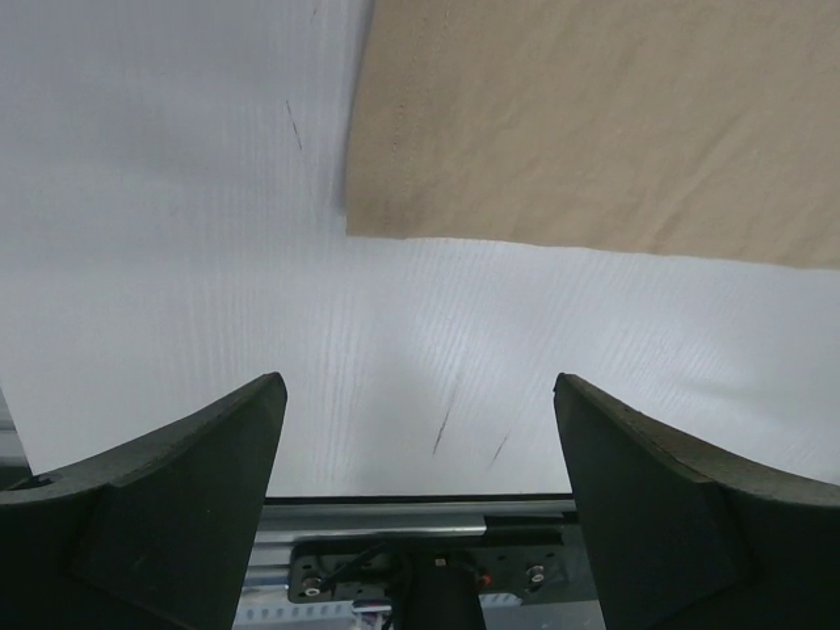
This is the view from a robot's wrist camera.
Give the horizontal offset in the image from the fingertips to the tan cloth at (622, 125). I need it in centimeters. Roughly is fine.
Should be 8 cm right.

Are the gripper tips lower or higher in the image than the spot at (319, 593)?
The gripper tips are higher in the image.

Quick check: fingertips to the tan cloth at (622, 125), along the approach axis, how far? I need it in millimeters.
I'd say 97 mm.

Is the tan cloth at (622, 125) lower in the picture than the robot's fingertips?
No.

